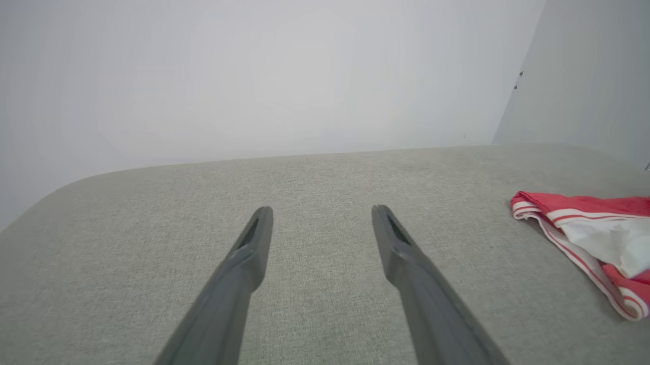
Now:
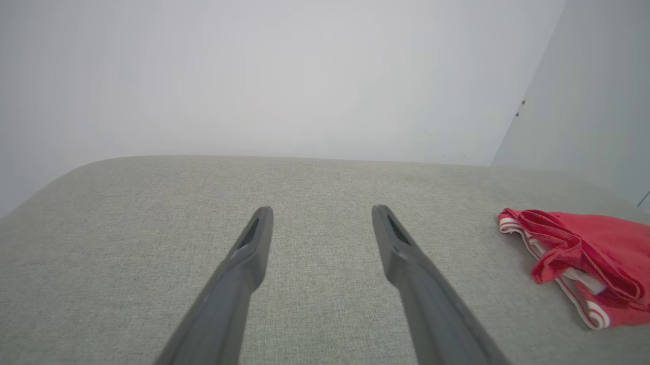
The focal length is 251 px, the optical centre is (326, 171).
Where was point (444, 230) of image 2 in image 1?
[452, 223]
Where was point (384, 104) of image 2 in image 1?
[375, 89]
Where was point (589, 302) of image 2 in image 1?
[621, 288]
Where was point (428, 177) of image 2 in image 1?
[429, 164]
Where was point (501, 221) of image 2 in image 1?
[515, 206]
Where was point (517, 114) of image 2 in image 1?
[515, 87]
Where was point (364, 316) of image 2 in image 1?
[371, 337]
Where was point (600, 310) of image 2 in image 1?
[635, 296]
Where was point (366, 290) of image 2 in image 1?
[370, 304]
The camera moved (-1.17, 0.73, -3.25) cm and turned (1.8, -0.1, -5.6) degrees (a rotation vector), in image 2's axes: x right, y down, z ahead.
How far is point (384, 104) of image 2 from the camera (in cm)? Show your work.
Match in image 1: (375, 89)
Lens distortion: small
With the camera's turn undone = (375, 89) rotated by (-1.8, 0.1, 5.6) degrees = (382, 103)
Disparity in x = 382 - 384 = -2 px, too small to triangulate
Estimated depth ≈ 64.8 cm
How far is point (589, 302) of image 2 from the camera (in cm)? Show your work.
Match in image 1: (621, 288)
Lens distortion: too large to triangulate
Estimated depth ≈ 21.9 cm
